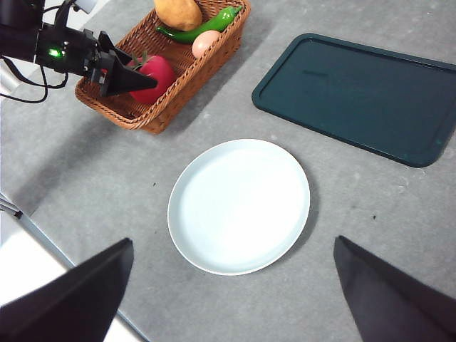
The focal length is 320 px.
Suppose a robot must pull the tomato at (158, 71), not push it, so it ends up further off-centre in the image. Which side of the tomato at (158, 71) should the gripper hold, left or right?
Left.
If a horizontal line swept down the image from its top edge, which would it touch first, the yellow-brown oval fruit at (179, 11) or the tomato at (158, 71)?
The yellow-brown oval fruit.
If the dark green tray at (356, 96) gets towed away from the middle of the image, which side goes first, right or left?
Right.
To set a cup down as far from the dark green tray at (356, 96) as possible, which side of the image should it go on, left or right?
Left.
